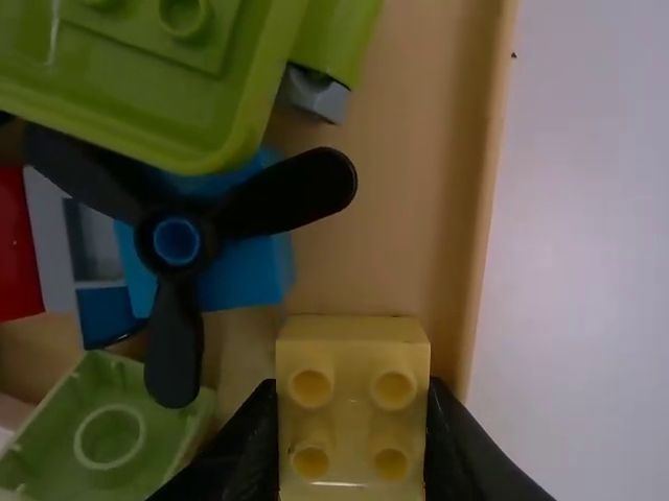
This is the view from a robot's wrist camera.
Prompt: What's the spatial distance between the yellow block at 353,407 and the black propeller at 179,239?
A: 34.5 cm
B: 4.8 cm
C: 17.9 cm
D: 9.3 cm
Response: B

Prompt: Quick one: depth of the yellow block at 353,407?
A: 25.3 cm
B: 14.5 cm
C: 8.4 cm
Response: C

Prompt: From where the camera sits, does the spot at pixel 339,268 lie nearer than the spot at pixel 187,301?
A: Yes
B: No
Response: B

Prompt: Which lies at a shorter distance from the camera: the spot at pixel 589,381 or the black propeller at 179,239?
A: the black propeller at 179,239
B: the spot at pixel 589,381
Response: A

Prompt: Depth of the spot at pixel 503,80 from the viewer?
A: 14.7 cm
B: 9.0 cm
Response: B

